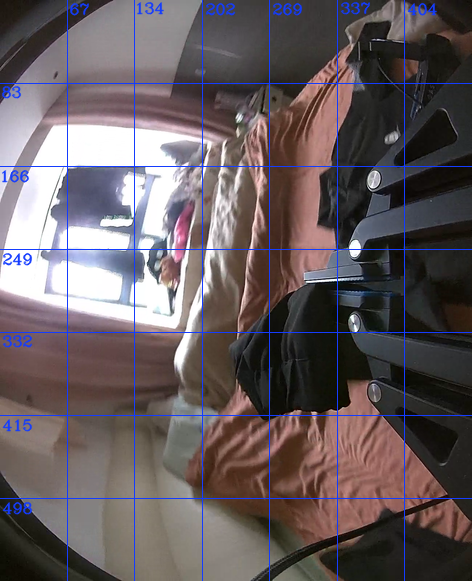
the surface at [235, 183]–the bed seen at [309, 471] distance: 115.9 cm
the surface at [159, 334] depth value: 130.4 cm
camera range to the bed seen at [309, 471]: 43.3 cm
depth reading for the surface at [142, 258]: 170.6 cm
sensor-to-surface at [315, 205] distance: 60.2 cm
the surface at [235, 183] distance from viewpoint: 99.3 cm
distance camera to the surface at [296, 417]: 53.2 cm
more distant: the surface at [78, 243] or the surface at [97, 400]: the surface at [78, 243]
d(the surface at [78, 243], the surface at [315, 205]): 184.1 cm
